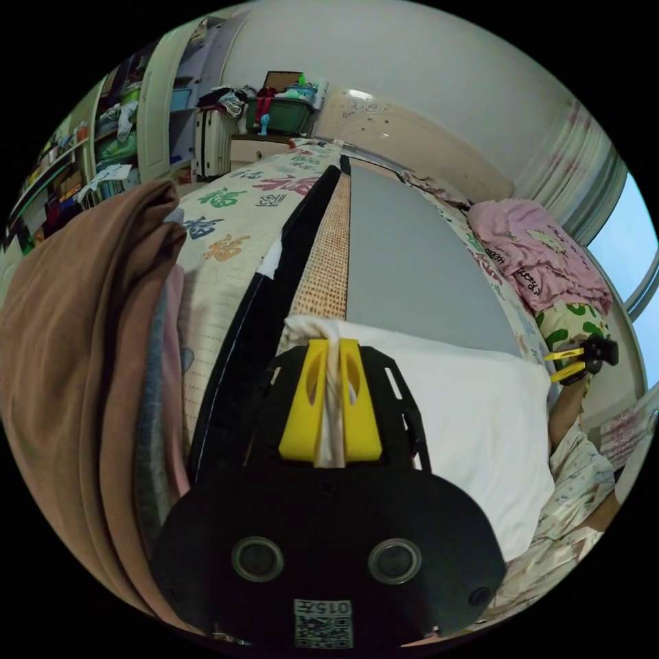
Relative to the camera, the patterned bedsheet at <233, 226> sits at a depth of 0.353 meters.
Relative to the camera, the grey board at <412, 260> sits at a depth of 0.436 meters.
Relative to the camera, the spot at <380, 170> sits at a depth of 1.212 meters.
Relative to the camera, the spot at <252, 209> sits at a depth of 0.403 meters.
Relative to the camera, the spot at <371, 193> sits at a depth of 0.681 meters.
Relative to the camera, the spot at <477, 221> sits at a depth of 1.008 meters.
